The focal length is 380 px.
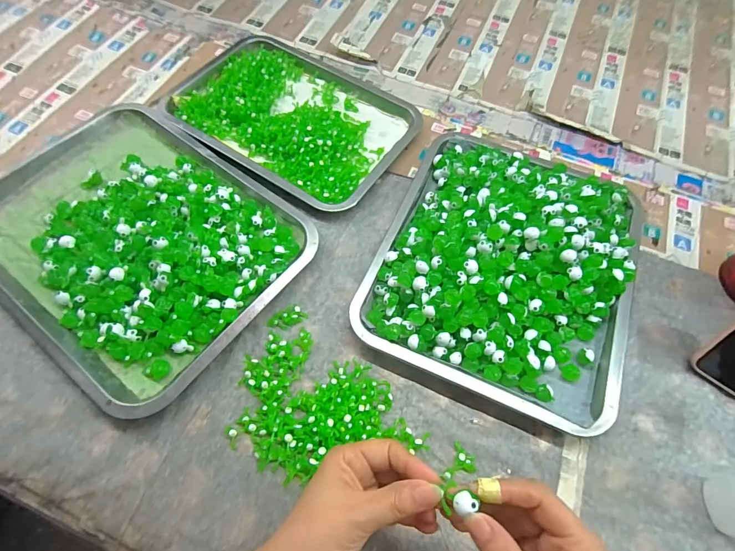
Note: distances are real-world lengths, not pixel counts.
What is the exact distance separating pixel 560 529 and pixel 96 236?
1.581 ft

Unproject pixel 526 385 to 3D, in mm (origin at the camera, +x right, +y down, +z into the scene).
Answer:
(151, 105, 364)

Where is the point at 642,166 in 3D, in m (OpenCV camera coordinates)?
(0.366, -0.146, 0.509)

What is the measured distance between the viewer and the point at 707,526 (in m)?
0.325

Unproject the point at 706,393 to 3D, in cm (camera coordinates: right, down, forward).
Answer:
(33.2, 11.6, 37.5)

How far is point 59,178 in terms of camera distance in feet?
1.513

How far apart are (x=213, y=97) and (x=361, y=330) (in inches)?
14.97

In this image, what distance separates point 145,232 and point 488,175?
0.385 m

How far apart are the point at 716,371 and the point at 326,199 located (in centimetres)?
51.5

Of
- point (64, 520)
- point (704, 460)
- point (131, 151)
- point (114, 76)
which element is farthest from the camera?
point (114, 76)

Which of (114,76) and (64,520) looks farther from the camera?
(114,76)

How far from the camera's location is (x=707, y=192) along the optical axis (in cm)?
49.1

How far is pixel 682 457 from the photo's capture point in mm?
348

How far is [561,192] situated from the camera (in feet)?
1.377

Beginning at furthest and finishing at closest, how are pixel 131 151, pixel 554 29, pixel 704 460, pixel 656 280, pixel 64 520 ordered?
1. pixel 554 29
2. pixel 131 151
3. pixel 656 280
4. pixel 704 460
5. pixel 64 520

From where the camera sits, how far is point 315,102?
52.8cm

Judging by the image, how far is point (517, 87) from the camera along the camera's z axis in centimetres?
56.5

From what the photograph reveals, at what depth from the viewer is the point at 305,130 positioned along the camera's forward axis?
1.564 feet

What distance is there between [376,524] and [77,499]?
0.263 meters

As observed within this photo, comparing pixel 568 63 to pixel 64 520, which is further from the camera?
pixel 568 63

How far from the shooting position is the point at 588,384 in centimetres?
36.9

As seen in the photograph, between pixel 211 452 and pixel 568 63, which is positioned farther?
pixel 568 63

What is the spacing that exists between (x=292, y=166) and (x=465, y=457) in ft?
1.208
